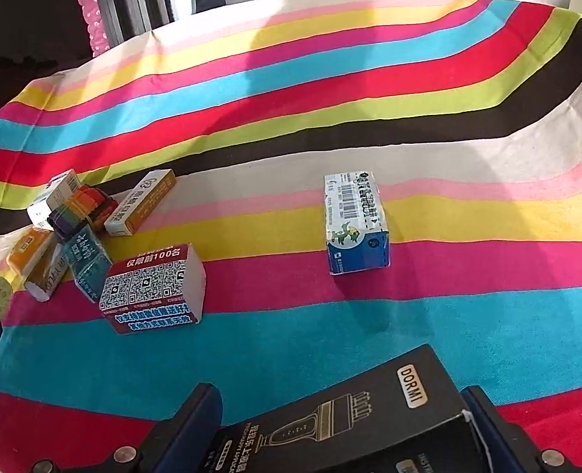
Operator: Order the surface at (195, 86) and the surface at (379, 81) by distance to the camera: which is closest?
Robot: the surface at (379, 81)
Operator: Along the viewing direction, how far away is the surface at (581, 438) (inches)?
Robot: 3.2 inches
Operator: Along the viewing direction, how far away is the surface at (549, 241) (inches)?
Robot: 6.6 inches
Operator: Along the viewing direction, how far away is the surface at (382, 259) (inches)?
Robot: 6.5 inches
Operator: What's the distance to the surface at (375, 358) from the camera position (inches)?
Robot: 5.4 inches
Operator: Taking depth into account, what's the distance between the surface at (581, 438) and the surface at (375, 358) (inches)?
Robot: 4.3 inches
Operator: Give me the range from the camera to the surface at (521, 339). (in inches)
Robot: 5.0 inches
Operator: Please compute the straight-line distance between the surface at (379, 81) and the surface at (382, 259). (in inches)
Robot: 10.3 inches
